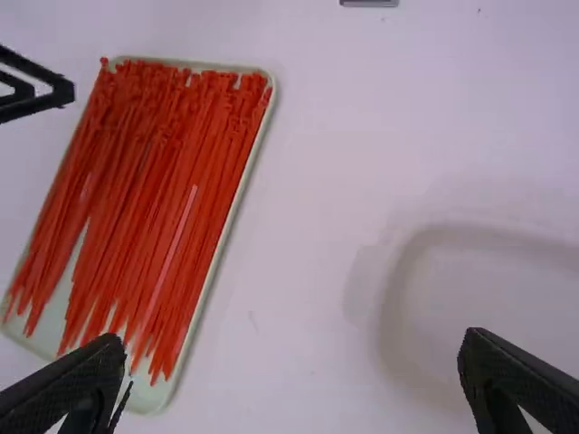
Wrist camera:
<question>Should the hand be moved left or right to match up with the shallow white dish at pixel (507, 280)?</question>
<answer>right</answer>
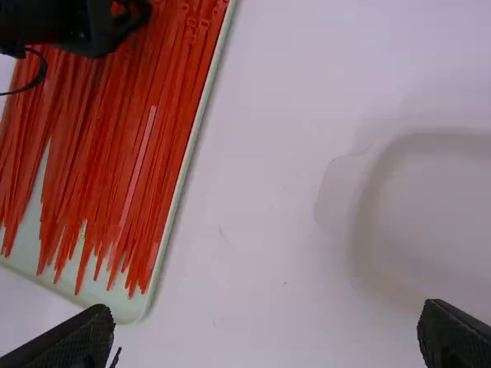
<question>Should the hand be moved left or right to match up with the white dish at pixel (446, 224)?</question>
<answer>right</answer>
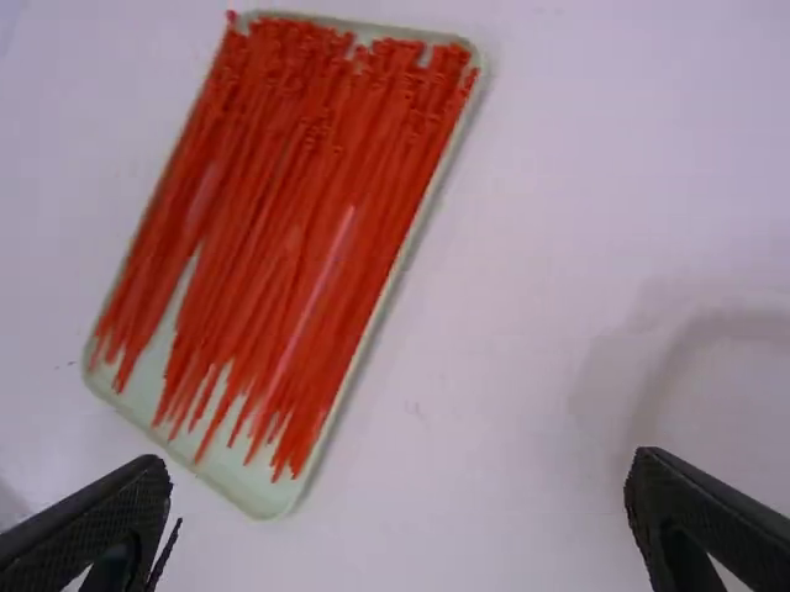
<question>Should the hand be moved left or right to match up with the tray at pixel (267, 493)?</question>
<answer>left</answer>
